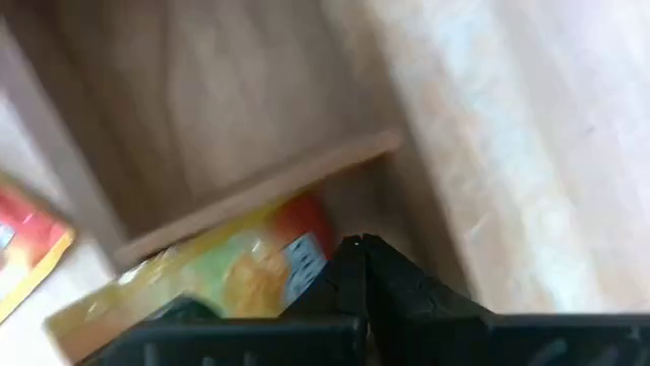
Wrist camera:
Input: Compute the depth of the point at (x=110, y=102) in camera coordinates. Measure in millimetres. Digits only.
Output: 112
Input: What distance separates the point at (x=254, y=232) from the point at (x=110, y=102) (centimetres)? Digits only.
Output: 6.9
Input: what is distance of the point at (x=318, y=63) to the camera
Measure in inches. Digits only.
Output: 4.3
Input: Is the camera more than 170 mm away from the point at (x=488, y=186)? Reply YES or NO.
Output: NO
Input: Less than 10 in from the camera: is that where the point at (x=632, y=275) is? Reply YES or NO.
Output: YES
